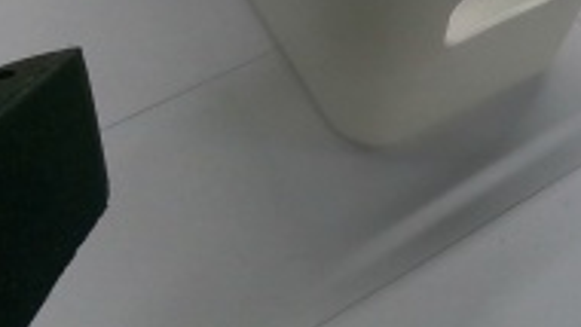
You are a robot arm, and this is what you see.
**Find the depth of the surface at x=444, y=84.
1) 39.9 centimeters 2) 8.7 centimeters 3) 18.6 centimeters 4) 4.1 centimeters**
3

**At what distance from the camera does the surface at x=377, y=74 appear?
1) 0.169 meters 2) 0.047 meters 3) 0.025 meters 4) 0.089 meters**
1

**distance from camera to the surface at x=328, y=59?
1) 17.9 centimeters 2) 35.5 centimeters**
1

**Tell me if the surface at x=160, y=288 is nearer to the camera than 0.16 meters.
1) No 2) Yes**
1

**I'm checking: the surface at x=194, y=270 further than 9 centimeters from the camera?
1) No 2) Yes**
2

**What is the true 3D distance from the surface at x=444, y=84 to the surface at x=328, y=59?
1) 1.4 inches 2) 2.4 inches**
1

